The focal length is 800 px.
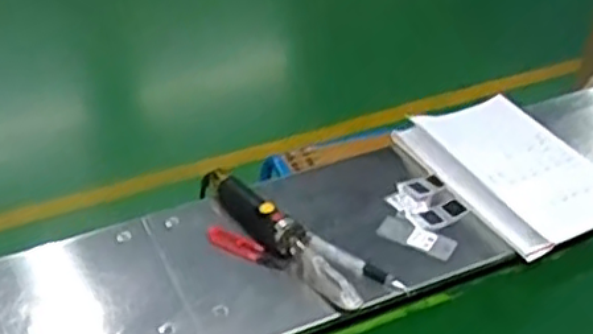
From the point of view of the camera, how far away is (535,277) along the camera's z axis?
902mm

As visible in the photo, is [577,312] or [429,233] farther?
[429,233]

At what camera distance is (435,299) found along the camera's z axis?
882mm

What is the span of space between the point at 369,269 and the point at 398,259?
0.177 ft

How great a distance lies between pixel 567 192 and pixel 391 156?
0.226m

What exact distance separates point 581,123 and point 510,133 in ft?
0.439

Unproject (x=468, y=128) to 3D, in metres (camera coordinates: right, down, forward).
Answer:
(0.227, -0.051, 1.070)

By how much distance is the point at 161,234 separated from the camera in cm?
92.2

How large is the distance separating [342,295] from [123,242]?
10.50 inches

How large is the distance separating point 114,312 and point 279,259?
0.188 meters

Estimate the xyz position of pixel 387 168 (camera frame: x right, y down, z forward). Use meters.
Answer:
(0.119, 0.002, 1.050)

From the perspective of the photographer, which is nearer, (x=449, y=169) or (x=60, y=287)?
(x=60, y=287)

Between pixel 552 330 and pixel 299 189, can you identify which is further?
pixel 299 189

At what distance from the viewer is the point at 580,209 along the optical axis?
0.996 meters

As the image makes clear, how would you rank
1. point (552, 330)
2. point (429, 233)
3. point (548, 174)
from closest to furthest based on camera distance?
point (552, 330)
point (429, 233)
point (548, 174)

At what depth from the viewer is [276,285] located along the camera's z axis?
34.46 inches

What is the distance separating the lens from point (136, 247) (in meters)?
0.907

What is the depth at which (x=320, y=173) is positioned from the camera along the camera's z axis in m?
1.025

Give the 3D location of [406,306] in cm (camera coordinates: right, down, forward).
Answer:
(11.9, 15.2, 87.3)

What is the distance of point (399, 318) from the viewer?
864mm

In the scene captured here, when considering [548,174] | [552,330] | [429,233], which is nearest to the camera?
[552,330]

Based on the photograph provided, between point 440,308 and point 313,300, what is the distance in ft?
0.455

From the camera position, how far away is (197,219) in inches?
37.44
